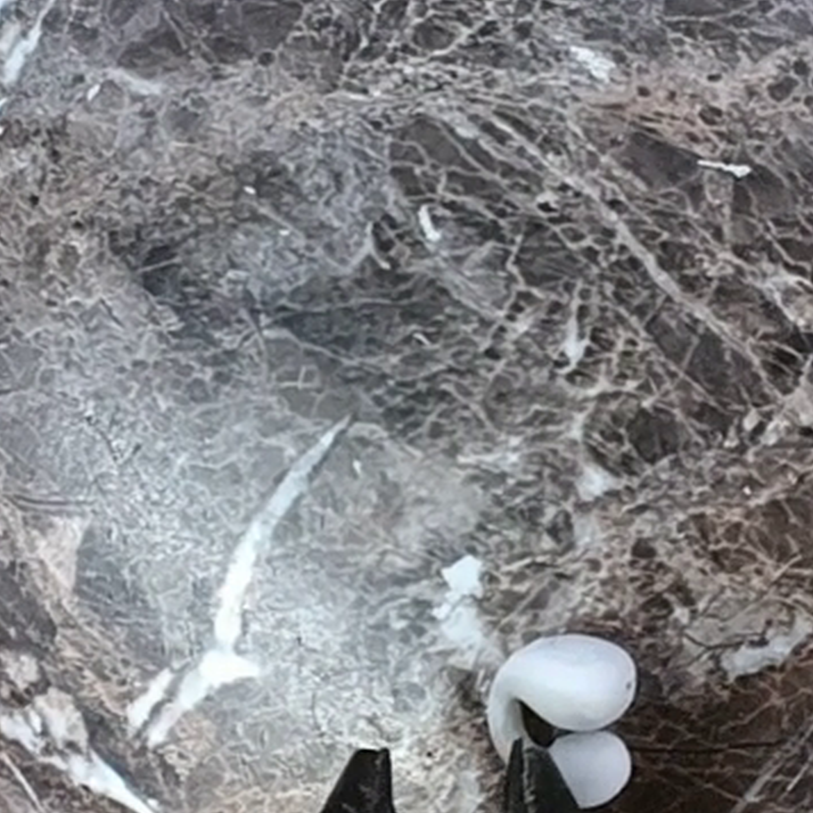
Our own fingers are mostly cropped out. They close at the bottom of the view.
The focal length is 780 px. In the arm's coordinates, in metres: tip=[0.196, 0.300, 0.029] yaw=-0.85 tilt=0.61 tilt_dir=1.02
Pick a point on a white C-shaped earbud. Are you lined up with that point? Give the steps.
White C-shaped earbud: pixel (575, 679)
Where the gripper would land if lowered straight down: (477, 733)
Offset right in the image ≈ 0.016 m
Offset up in the image ≈ 0.012 m
Image right, in the arm's axes = (cos(yaw), sin(yaw)) = (cos(-0.85), sin(-0.85)) = (0.660, -0.751)
Image up, in the arm's axes = (-sin(yaw), cos(yaw)) = (0.751, 0.660)
Move = offset right × image right + offset up × image up = 0.016 × (0.660, -0.751) + 0.012 × (0.751, 0.660) = (0.020, -0.004) m
Goal = tip + move = (0.196, 0.300) + (0.020, -0.004) = (0.216, 0.296) m
Distance to move = √(0.020² + (-0.004)²) = 0.02040 m
Lined up (within 0.02 m)? 0.02040 ≥ 0.02, so no
